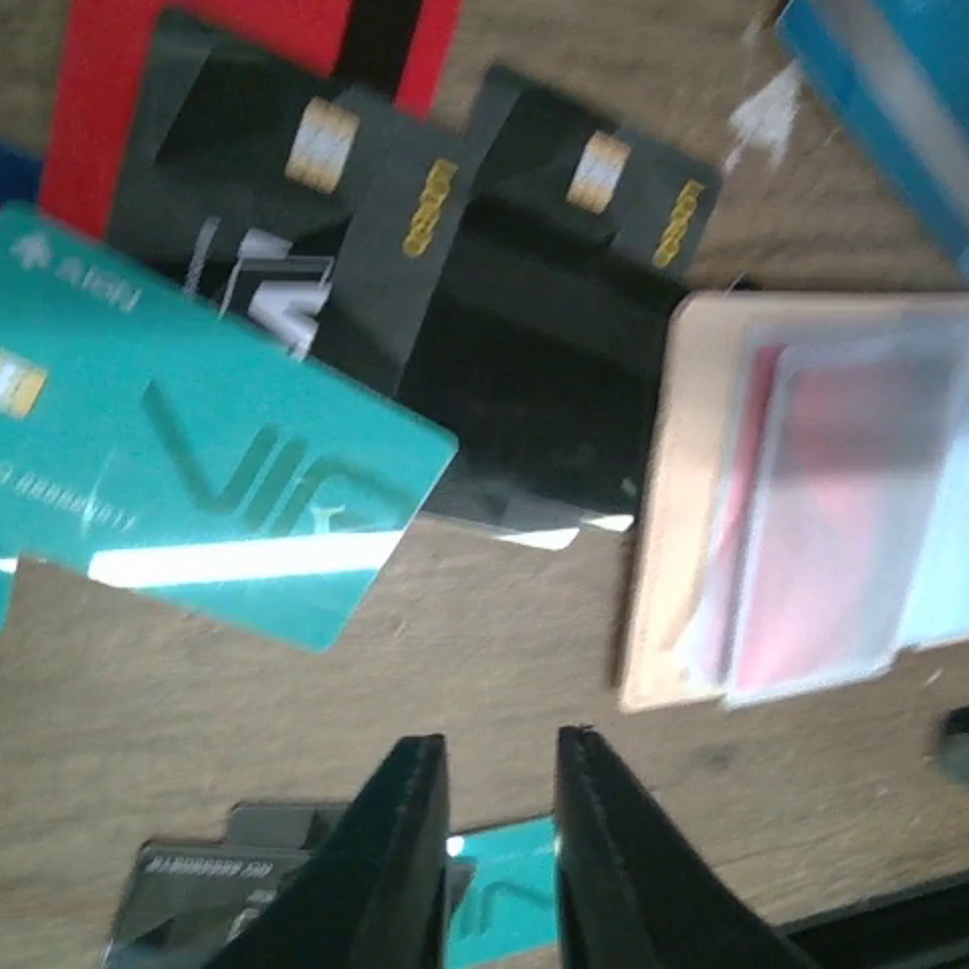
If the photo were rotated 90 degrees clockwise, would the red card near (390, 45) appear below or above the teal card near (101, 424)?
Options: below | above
below
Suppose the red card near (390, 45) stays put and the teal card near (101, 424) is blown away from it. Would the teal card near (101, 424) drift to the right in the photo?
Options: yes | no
no
